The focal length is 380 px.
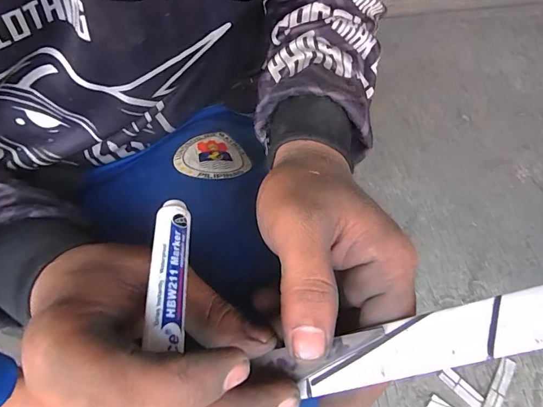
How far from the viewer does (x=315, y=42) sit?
0.239 metres

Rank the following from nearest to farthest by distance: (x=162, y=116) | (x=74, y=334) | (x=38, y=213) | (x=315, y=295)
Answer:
(x=74, y=334)
(x=315, y=295)
(x=38, y=213)
(x=162, y=116)

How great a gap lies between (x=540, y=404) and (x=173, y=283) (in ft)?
2.240

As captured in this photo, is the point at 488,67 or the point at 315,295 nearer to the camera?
the point at 315,295

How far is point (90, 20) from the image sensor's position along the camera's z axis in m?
0.185

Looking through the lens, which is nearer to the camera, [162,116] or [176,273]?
[176,273]

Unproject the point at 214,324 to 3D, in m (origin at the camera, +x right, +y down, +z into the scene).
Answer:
(-0.024, 0.051, 0.163)

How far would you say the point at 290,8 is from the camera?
284mm

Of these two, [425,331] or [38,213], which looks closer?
[425,331]

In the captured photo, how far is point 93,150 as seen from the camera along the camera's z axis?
282 mm

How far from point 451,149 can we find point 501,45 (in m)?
0.315

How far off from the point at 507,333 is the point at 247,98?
314 millimetres

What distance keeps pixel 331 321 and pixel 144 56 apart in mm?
169

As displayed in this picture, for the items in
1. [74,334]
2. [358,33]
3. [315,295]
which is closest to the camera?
[74,334]

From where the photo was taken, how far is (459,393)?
592 mm

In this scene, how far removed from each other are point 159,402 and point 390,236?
10.7 centimetres

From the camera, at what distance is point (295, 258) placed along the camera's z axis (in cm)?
15.2

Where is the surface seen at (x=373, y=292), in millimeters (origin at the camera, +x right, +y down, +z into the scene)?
(43, 37, 159)

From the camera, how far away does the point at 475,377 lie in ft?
1.970

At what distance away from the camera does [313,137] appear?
0.684ft

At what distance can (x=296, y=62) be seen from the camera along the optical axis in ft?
0.841

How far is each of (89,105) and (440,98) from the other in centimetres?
80.1

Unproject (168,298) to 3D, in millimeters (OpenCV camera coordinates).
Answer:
(-39, 36, 147)
